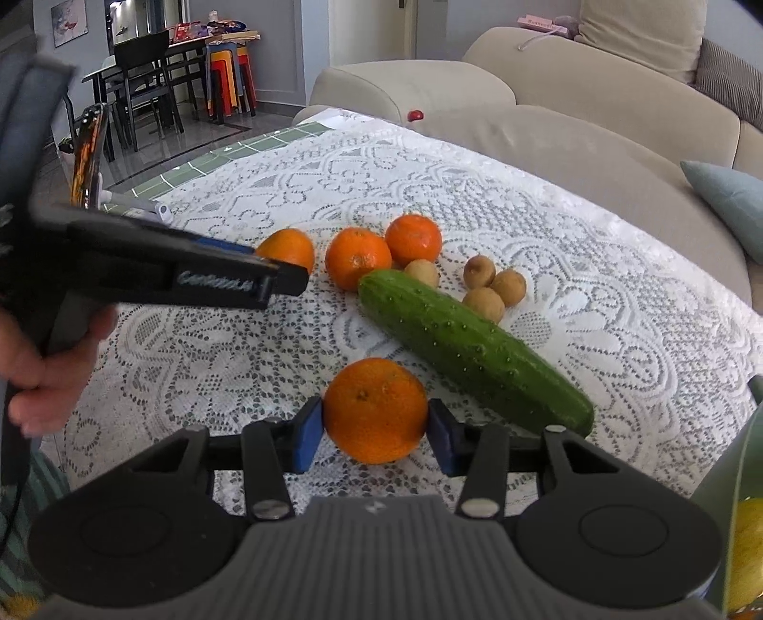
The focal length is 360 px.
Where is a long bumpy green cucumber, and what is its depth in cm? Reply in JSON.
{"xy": [471, 350], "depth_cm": 17.9}
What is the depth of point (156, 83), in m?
2.160
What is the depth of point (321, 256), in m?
0.288
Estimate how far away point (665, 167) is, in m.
0.530
